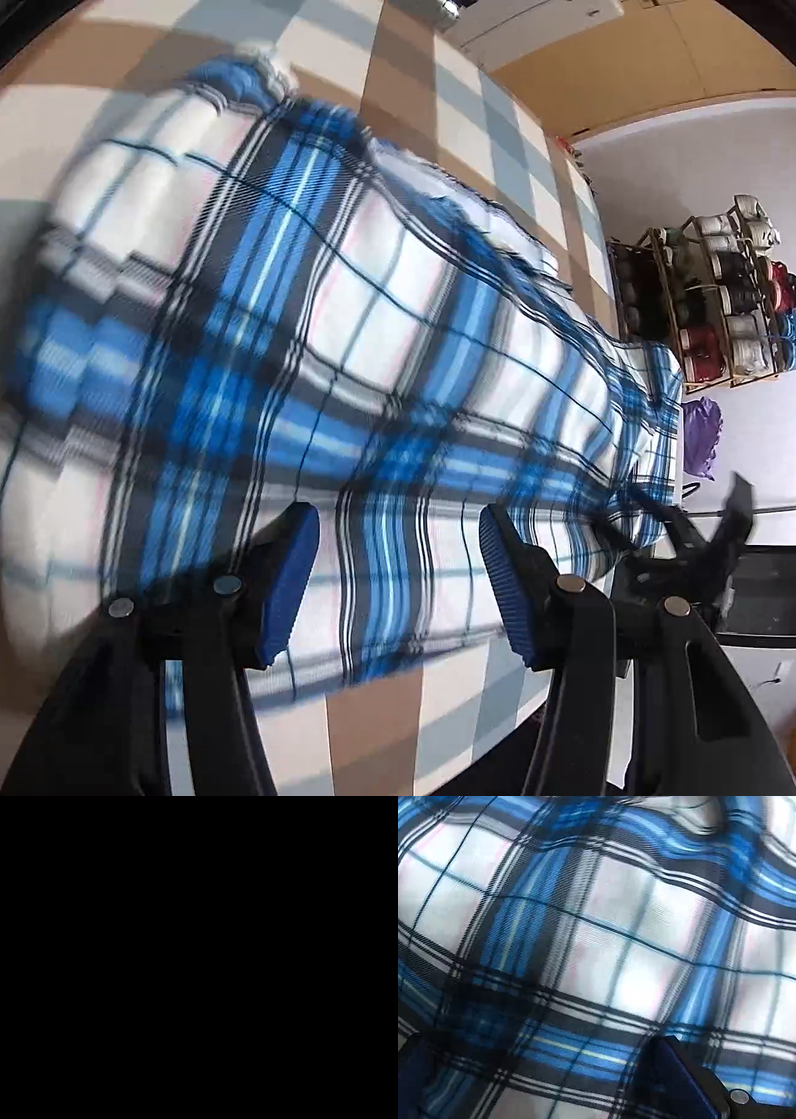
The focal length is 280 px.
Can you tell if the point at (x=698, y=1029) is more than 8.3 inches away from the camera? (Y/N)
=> N
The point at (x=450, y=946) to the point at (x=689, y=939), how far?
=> 3.8 inches
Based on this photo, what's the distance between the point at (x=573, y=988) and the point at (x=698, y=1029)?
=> 2.2 inches
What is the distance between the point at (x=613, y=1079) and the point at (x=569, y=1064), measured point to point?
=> 0.7 inches
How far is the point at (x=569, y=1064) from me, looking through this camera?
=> 3.9 inches
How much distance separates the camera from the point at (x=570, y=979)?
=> 4.0 inches
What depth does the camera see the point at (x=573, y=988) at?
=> 4.0 inches
